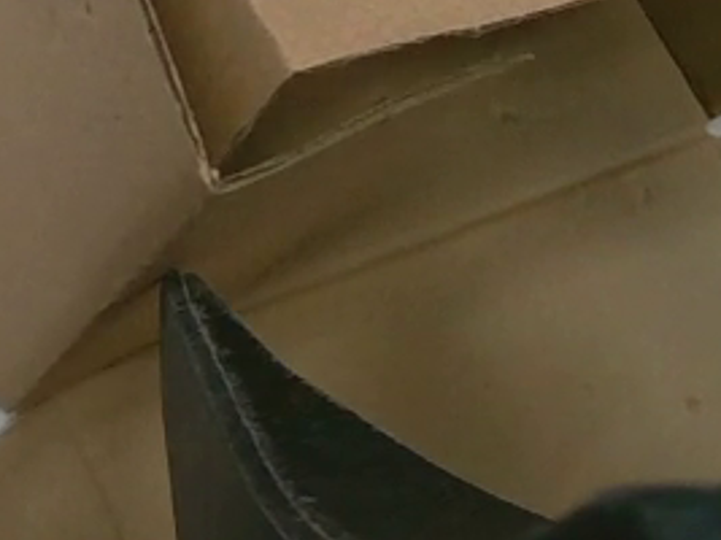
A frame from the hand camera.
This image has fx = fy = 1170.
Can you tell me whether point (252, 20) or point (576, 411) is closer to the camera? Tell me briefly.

Weighing point (252, 20) against point (576, 411) for camera distance, the nearer is point (252, 20).

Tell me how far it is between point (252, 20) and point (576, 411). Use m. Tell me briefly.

The segment joining point (252, 20) and point (576, 411) has a length of 0.152 m.

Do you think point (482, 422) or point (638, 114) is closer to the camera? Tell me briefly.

Of point (482, 422) and point (638, 114), the one in front from the camera's view is point (482, 422).

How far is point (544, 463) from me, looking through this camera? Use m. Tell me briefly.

From the viewpoint of this photo, point (544, 463) is 0.238 m away.

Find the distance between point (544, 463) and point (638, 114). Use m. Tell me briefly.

Measured point to point, point (544, 463) and point (638, 114) are 0.088 m apart.

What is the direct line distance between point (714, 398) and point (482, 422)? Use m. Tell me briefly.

The 3D distance between point (714, 398) and point (482, 422) comes to 0.057 m.

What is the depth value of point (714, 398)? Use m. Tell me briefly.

The distance between the lens and point (714, 398) is 0.266 m.

